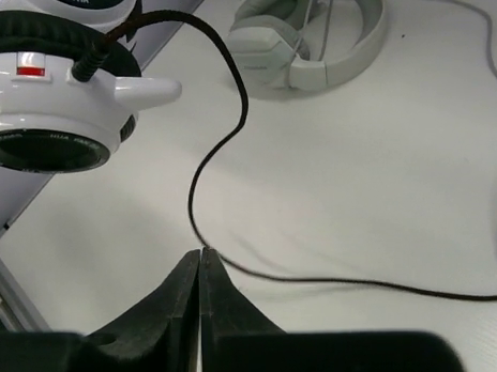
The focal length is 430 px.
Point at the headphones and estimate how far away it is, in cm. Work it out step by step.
Position in the image: (265, 43)
Opposite edges: (231, 27), (386, 33)
Size in pixels = √((386 − 231)² + (33 − 27)²) = 155 px
Physical size ≈ 19.6 cm
Distance = focal length × physical size / size in pixels = 430 × 19.6 / 155 = 54.4 cm
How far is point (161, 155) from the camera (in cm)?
62.4
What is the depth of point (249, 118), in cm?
57.8
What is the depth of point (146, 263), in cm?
53.5
